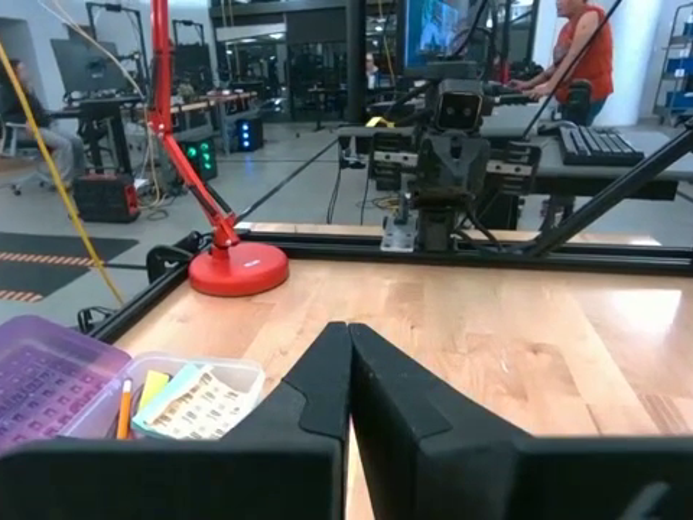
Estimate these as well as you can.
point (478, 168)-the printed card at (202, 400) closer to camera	The printed card at (202, 400).
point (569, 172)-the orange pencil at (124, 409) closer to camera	The orange pencil at (124, 409).
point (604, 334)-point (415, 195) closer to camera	Point (604, 334).
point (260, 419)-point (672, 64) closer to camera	Point (260, 419).
